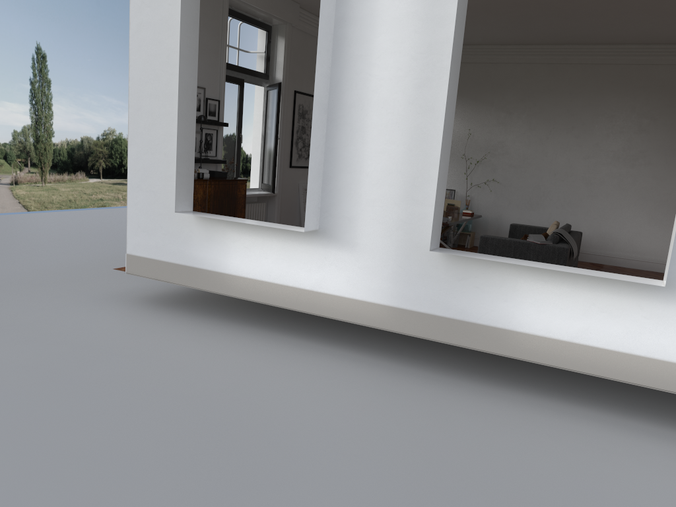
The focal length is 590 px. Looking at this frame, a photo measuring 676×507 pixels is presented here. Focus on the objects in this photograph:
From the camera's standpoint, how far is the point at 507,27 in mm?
9982

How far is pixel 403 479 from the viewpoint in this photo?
3843 mm

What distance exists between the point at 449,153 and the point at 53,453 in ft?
12.8

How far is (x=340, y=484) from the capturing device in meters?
3.72

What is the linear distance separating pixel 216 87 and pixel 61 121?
3.41 m

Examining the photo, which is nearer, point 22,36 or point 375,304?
point 375,304

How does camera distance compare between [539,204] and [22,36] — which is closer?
[22,36]

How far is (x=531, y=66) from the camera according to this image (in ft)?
37.0

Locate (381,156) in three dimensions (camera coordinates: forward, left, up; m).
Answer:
(5.58, -0.41, 1.05)

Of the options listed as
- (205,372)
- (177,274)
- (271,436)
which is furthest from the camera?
(177,274)

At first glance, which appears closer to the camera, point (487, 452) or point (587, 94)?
point (487, 452)

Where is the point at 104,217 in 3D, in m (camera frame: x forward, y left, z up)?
(14.71, 5.86, 1.23)

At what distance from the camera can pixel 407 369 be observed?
231 inches

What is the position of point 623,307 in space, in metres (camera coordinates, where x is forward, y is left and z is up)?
(4.82, -2.35, -0.34)

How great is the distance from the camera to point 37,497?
3.34 metres

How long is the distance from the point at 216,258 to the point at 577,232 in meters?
6.55

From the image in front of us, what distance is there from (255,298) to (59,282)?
3379mm

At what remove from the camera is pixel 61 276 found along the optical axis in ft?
27.6

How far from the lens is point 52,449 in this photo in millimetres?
3860

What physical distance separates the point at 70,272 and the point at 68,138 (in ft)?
9.14

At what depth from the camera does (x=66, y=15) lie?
9690 mm

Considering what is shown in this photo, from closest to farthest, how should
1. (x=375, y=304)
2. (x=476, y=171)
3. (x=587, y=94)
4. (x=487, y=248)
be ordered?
(x=375, y=304), (x=487, y=248), (x=587, y=94), (x=476, y=171)

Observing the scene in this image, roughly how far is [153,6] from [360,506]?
5.73 meters
